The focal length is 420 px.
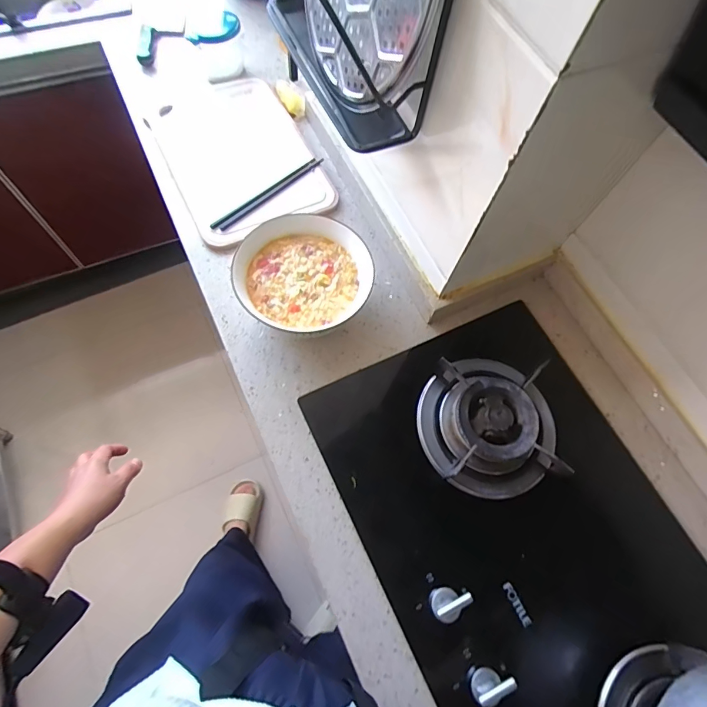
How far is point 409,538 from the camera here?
0.546 m

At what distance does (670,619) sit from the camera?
0.574 m

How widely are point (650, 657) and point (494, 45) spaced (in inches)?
27.73

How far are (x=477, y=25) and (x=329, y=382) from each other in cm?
44.9

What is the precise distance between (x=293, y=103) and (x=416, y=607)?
88.8cm

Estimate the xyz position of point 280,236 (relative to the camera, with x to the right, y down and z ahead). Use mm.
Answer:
(-111, -179, 640)

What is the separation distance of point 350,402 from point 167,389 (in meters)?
1.221

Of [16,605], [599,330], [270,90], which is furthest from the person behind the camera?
[270,90]

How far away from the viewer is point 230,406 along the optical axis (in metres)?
1.675

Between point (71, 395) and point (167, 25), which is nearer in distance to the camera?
point (167, 25)

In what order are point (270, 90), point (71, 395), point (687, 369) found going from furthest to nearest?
point (71, 395) > point (270, 90) > point (687, 369)

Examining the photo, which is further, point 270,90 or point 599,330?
point 270,90

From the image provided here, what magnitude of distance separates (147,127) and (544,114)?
75.2 centimetres

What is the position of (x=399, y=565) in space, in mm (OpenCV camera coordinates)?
(59, 271, 536)

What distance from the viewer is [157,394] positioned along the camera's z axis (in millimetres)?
1575

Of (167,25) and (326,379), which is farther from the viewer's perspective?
(167,25)

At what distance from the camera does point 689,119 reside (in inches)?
15.22

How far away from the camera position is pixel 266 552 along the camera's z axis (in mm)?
1217

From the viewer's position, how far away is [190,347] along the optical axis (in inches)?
66.89

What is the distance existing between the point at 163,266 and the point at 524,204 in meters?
1.373

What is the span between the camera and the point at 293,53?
58.8cm

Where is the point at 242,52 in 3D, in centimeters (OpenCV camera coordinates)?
(-23.3, -63.3, 88.3)

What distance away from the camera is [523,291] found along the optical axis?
2.375ft
